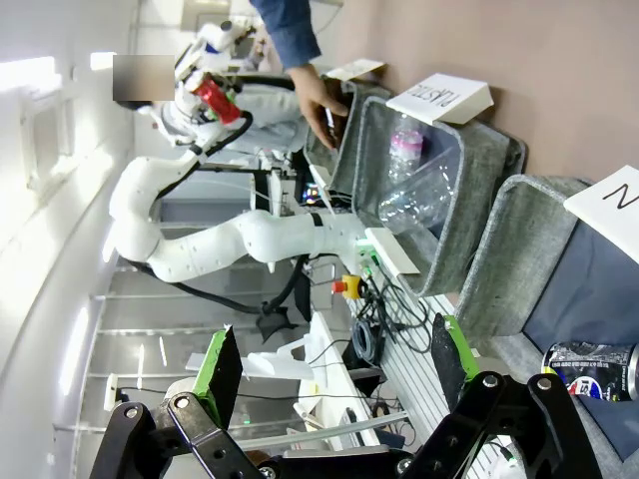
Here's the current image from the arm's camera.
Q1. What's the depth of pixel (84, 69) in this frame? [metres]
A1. 2.84

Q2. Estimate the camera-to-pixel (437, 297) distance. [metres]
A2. 0.80

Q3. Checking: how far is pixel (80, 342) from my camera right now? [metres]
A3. 2.80

